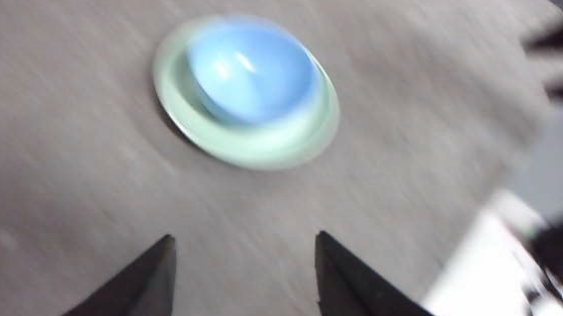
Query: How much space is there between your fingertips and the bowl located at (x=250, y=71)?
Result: 42.0 cm.
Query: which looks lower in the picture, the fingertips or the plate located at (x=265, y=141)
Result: The fingertips.
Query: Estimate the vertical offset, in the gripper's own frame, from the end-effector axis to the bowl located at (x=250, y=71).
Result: 4.3 cm down.
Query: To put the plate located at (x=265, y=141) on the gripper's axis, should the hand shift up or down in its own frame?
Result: Down.
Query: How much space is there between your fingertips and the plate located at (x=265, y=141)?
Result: 36.8 cm.
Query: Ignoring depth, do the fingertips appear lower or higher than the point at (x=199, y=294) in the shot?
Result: Higher.
